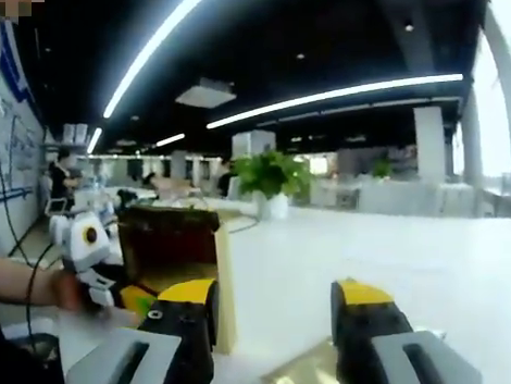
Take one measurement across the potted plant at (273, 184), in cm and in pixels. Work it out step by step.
Physical size ≈ 30.8 cm
Opposite edges: (242, 193), (310, 175)
Apparent size = √((310 − 242)² + (193 − 175)²) = 70 px
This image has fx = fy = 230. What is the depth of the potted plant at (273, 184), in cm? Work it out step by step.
Distance from the camera = focal length × physical size ÷ apparent size = 230 × 30.8 ÷ 70 = 101.2 cm
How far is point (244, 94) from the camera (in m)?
4.36
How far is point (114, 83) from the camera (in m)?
3.19
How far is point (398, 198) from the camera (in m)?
1.07
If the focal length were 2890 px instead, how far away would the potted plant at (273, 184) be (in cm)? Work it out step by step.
Distance from the camera = focal length × physical size ÷ apparent size = 2890 × 30.8 ÷ 70 = 1271.6 cm
